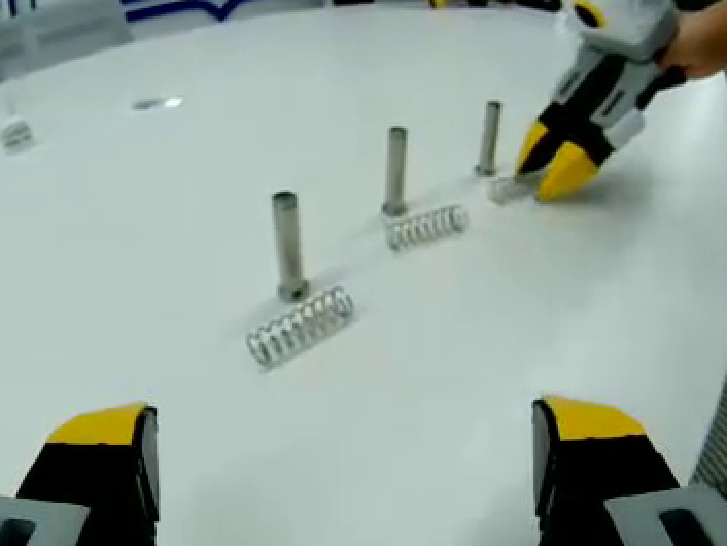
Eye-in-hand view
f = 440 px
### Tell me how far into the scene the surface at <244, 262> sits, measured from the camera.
around 24.7 cm

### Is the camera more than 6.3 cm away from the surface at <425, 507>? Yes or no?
yes

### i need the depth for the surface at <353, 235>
around 26.9 cm

